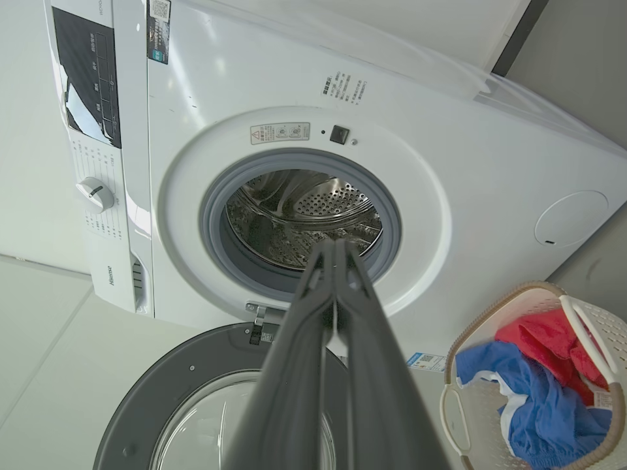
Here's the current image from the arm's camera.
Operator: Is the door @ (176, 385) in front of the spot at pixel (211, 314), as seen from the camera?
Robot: Yes.
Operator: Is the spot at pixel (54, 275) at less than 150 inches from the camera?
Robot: Yes.
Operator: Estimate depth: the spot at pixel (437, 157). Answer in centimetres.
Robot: 42.2 centimetres.
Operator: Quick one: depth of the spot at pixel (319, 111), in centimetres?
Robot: 40.7 centimetres.
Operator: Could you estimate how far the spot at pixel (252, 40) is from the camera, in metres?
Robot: 0.347 metres.
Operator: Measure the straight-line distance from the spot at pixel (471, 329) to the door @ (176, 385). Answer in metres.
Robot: 0.528 metres.
